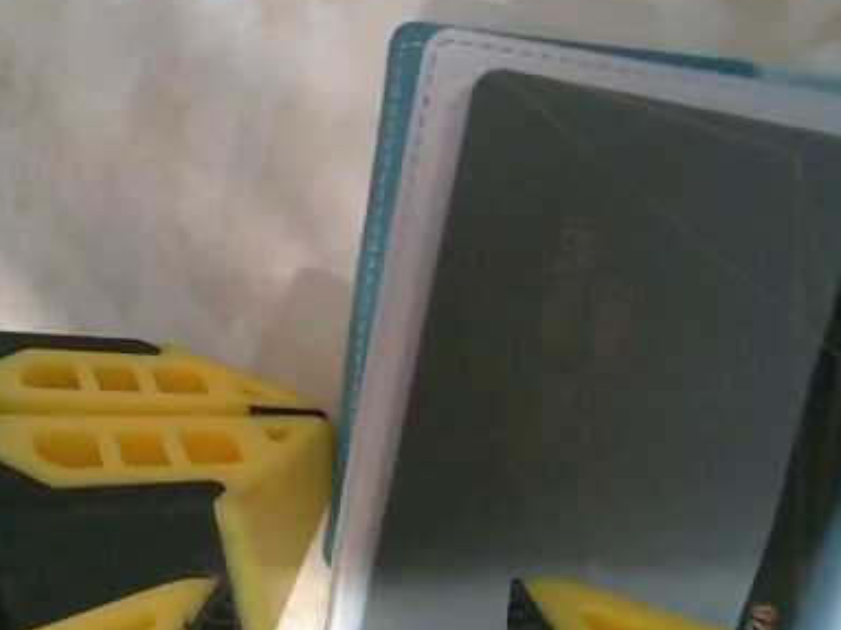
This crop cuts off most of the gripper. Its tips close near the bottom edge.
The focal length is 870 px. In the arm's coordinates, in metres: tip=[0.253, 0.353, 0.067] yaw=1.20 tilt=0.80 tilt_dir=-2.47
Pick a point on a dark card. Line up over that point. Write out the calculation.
Dark card: pixel (631, 420)
Going straight down, the gripper lands at: (488, 560)
Offset right in the picture ≈ 0.015 m
Offset up in the picture ≈ 0.019 m
Picture right, in the arm's axes = (cos(yaw), sin(yaw)) = (cos(1.20), sin(1.20)) = (0.362, 0.932)
Picture up, in the arm's axes = (-sin(yaw), cos(yaw)) = (-0.932, 0.362)
Move = offset right × picture right + offset up × picture up = 0.015 × (0.362, 0.932) + 0.019 × (-0.932, 0.362) = (-0.012, 0.021) m
Goal = tip + move = (0.253, 0.353) + (-0.012, 0.021) = (0.241, 0.374) m
Length of the move = √((-0.012)² + 0.021²) = 0.024 m
Lined up before moving (within 0.02 m)? 0.024 ≥ 0.02, so no
